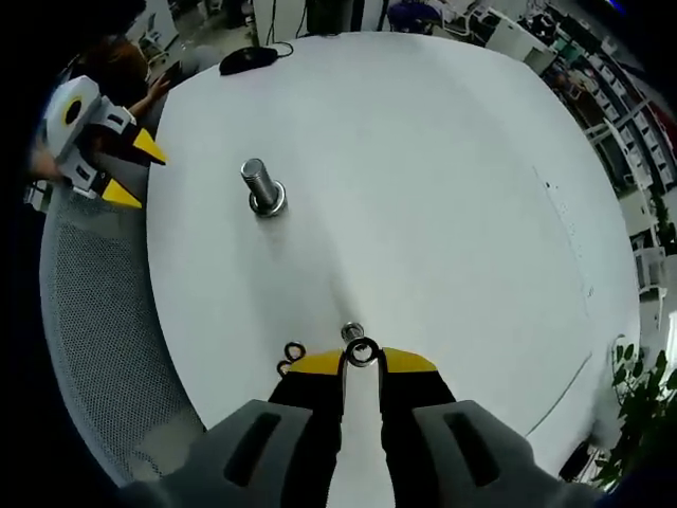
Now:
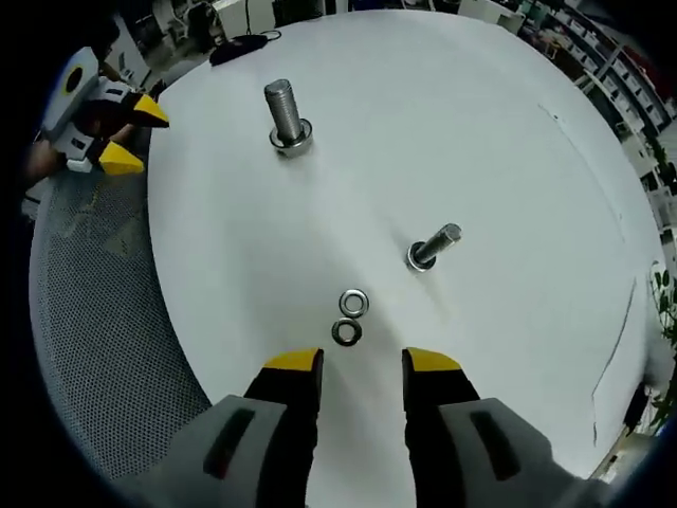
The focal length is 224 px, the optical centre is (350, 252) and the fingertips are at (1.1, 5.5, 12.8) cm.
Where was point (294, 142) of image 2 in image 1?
[269, 208]
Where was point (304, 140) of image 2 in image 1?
[277, 207]
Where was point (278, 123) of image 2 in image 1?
[255, 191]
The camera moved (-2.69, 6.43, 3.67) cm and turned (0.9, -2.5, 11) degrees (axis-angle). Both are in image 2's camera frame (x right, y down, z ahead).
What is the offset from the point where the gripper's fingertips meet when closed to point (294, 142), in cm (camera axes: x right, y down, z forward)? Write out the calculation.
Same point in image 1: (269, 208)
Lens distortion: too large to triangulate
Depth by eye ~ 15.9 cm
Right of the camera ~ -4.5 cm
Down from the camera ~ -8.8 cm
Offset = (right, down, depth) - fingertips = (-4.5, -8.8, 15.9) - (1.1, 5.5, 12.8) = (-5.6, -14.3, 3.1) cm
Between the fingers? no
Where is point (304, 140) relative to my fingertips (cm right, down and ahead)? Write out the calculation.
Same point in image 1: (277, 207)
Lens distortion: too large to triangulate
Depth by eye ~ 15.9 cm
Right of the camera ~ -3.7 cm
Down from the camera ~ -8.9 cm
Offset = (right, down, depth) - fingertips = (-3.7, -8.9, 15.9) - (1.1, 5.5, 12.8) = (-4.8, -14.4, 3.1) cm
Between the fingers? no
